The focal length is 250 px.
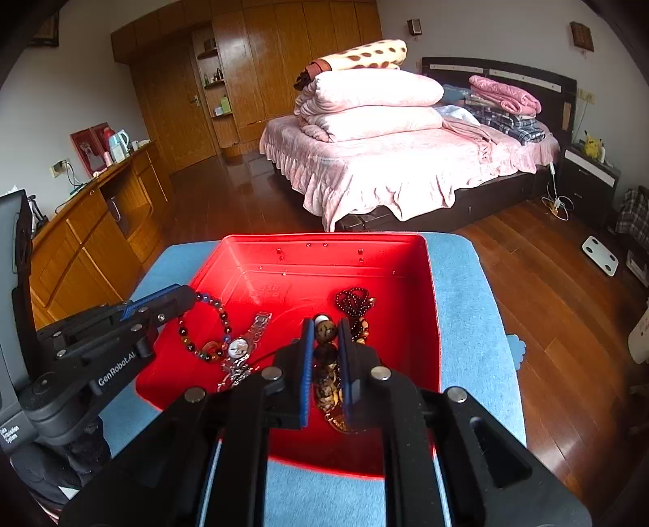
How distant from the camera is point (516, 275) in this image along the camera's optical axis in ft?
2.88

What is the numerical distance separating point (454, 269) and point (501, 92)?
58.47 inches

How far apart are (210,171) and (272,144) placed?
56.65 inches

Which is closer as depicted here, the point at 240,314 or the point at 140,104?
the point at 240,314

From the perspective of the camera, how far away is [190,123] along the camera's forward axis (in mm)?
2816

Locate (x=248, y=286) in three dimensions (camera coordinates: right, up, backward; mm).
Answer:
(-107, -28, -332)

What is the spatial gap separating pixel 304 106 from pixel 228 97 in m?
2.25

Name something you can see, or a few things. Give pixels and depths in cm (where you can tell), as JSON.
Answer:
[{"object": "multicoloured bead bracelet", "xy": [221, 320]}, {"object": "silver watch", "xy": [243, 345], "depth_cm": 24.4}, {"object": "blue stool", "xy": [466, 324], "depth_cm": 23.8}, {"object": "wooden cabinet", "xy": [101, 226]}, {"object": "red tray", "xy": [422, 292]}, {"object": "large brown bead bracelet", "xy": [325, 357]}]

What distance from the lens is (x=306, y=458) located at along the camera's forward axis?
0.17 meters

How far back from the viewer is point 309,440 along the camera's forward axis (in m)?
0.18

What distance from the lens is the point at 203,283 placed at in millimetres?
267

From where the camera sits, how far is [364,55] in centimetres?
77.2

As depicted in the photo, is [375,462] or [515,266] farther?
[515,266]

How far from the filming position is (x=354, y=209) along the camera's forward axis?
86.9cm

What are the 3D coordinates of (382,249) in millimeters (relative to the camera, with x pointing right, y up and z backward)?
(64, 19, -278)

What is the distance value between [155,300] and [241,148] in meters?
3.38

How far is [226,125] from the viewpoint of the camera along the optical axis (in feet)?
9.23

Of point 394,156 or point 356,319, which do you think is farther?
point 394,156
